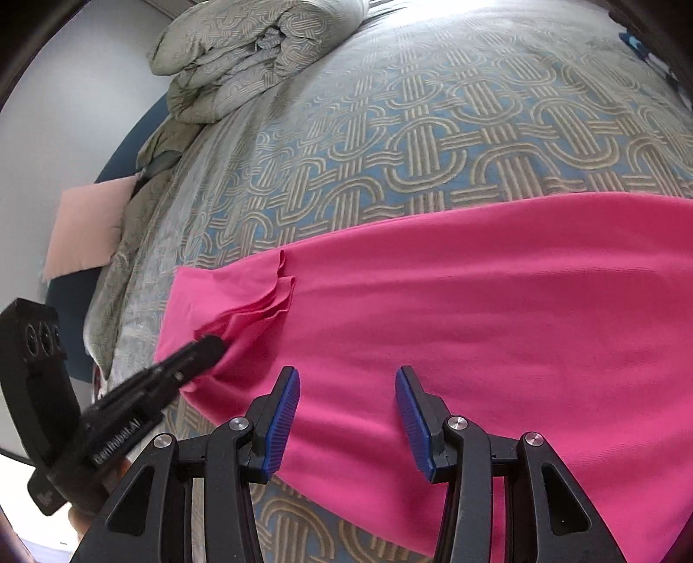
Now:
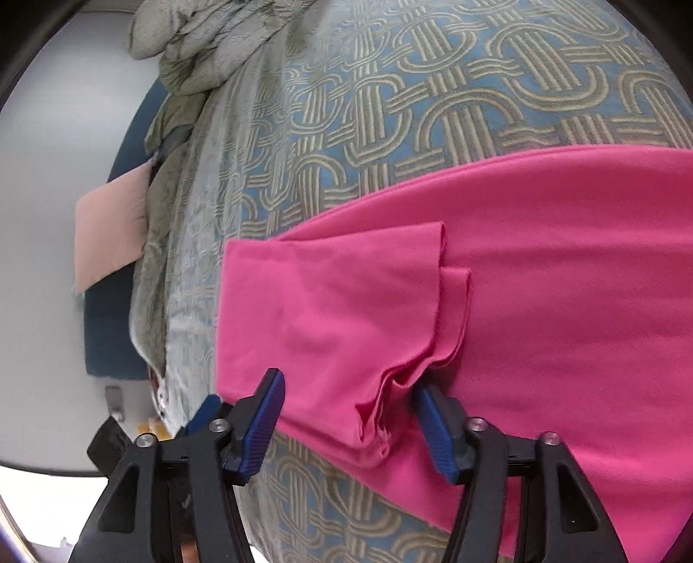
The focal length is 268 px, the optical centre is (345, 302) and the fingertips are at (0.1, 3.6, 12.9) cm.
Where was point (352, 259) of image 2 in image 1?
[267, 287]
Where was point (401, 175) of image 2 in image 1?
[301, 236]
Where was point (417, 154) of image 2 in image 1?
[314, 223]
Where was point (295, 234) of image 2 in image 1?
[234, 268]
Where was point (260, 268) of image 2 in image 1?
[204, 291]
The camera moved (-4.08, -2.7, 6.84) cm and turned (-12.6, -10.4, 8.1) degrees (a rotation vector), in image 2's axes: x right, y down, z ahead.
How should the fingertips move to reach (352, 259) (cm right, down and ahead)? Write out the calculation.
In image 1: (267, 287)
Lens distortion: too large to triangulate
Depth ~ 14.0 cm
Right of the camera = (x - centre x) * depth / focal length = (352 - 345) * 14.0 / 268 = 0.4 cm
Down from the camera = (y - centre y) * depth / focal length = (259 - 302) * 14.0 / 268 = -2.2 cm
Offset = (right, down, depth) - fingertips = (0.4, -2.2, 14.0) - (0.1, 3.6, 12.9) = (0.3, -5.8, 1.1) cm
Between the fingers? no
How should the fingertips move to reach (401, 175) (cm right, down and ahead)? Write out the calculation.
In image 1: (301, 236)
Lens distortion: too large to triangulate
Depth ~ 13.5 cm
Right of the camera ~ 3.1 cm
Down from the camera ~ -7.1 cm
Offset = (right, down, depth) - fingertips = (3.1, -7.1, 13.5) - (0.1, 3.6, 12.9) = (3.0, -10.7, 0.6) cm
Between the fingers? no
